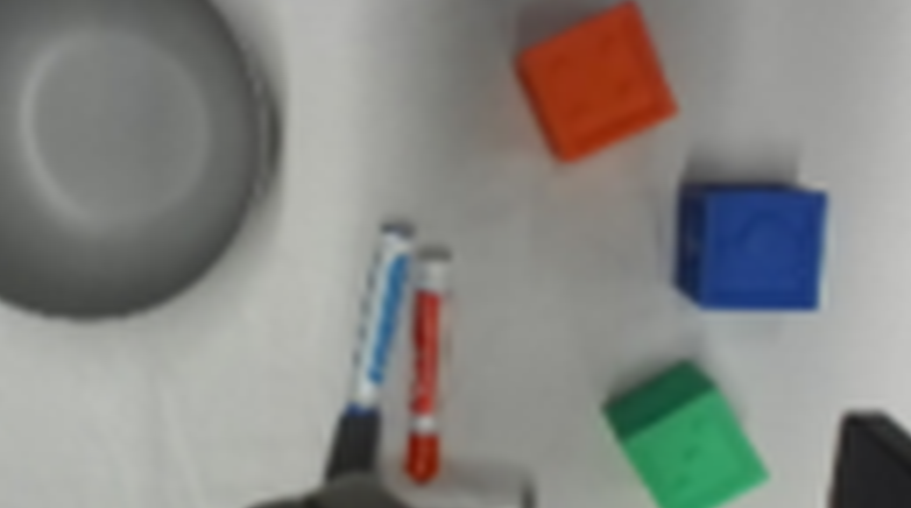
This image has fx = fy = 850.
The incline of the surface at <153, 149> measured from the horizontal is 3 degrees.
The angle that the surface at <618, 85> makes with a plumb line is 84 degrees.
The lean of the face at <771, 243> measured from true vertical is 89 degrees.
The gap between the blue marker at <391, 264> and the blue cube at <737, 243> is 13.0 centimetres.
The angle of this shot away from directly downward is 7 degrees.
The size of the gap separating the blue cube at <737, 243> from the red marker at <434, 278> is 11.3 centimetres.
